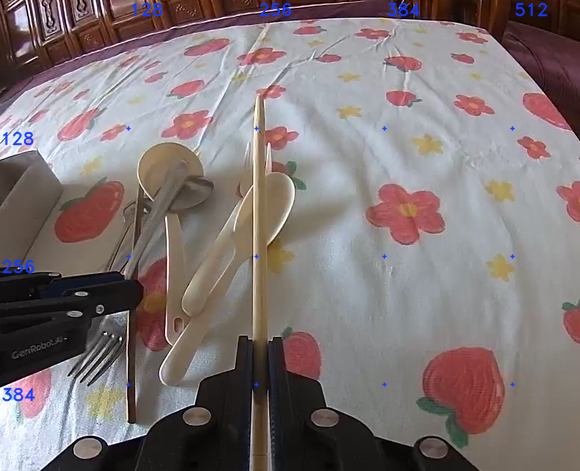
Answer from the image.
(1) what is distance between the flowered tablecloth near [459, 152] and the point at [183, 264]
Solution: 9.4 inches.
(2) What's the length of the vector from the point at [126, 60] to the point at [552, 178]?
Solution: 27.9 inches.
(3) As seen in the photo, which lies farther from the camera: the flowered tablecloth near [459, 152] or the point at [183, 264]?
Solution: The flowered tablecloth near [459, 152].
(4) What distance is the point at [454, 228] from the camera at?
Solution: 8.7 inches.
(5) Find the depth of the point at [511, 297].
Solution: 7.2 inches.
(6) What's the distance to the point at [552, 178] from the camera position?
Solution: 9.5 inches.
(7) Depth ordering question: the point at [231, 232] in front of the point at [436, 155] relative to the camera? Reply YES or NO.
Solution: YES.
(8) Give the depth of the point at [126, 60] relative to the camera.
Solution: 22.8 inches.
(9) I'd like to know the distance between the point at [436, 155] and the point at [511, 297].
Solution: 5.3 inches.
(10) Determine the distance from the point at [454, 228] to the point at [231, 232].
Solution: 6.0 inches.
